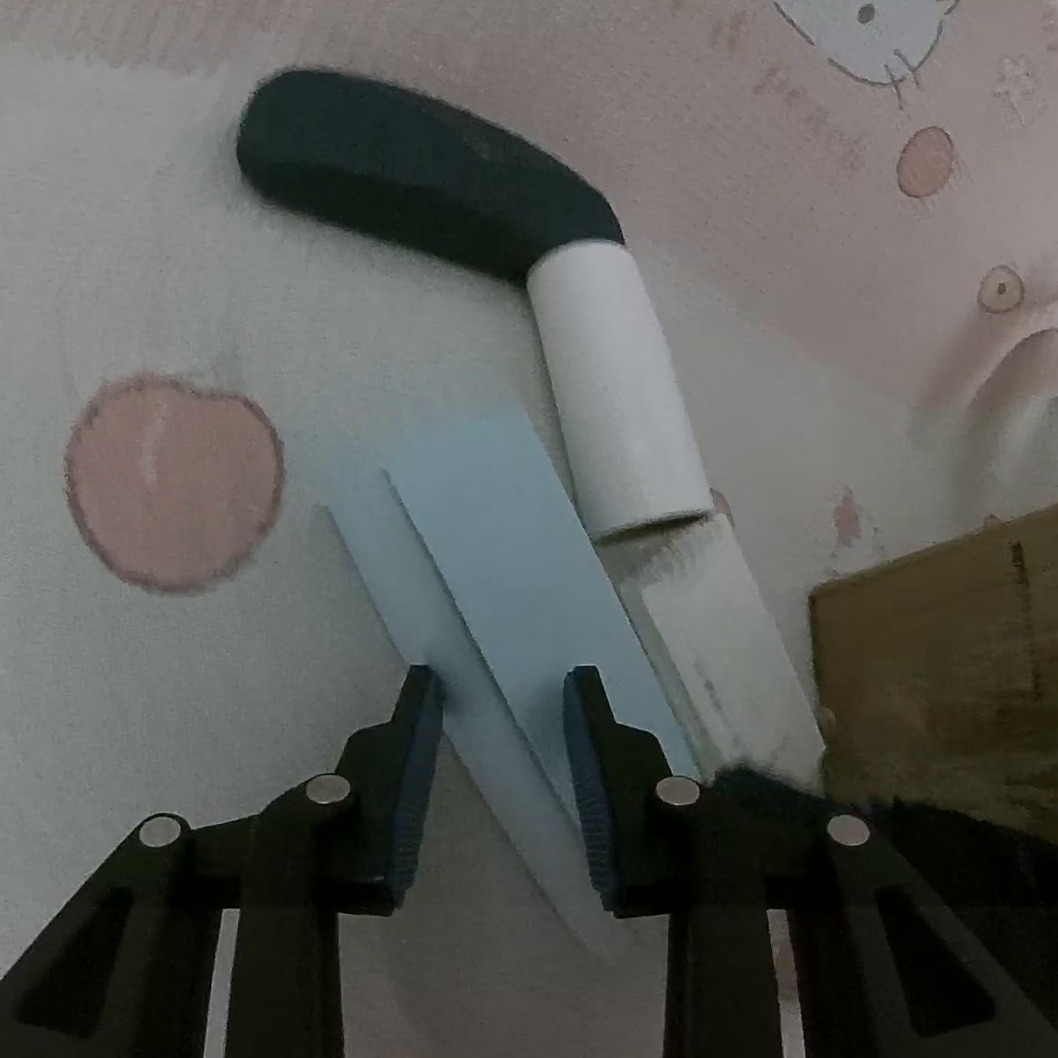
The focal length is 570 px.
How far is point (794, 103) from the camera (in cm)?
21.6
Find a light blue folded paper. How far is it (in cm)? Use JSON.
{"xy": [511, 569], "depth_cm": 12.7}
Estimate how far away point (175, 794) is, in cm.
9.7
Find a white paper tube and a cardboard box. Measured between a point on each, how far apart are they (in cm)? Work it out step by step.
White paper tube: pixel (617, 386), depth ≈ 17.0 cm
Cardboard box: pixel (975, 653), depth ≈ 18.9 cm
Gap in the image plane ≈ 20.1 cm
Depth gap = 18.9 - 17.0 = 1.9 cm
Straight-line distance = √(gap in the image plane² + depth gap²) = √(20.1² + 1.9²) = 20.2 cm
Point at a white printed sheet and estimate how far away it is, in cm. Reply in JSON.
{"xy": [715, 624], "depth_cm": 20.6}
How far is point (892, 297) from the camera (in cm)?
36.0
